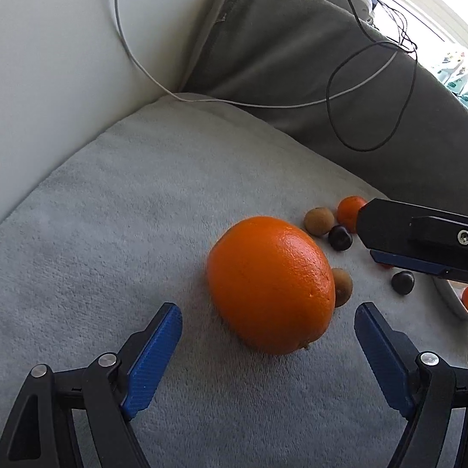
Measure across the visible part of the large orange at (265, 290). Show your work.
Real span ≈ 5.9 cm
Opposite edges: (228, 328), (314, 242)
Apparent span = √((314 − 228)² + (328 − 242)²) = 122 px
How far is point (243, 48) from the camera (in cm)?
27.1
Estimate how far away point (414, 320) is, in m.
0.22
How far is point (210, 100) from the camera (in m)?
0.30
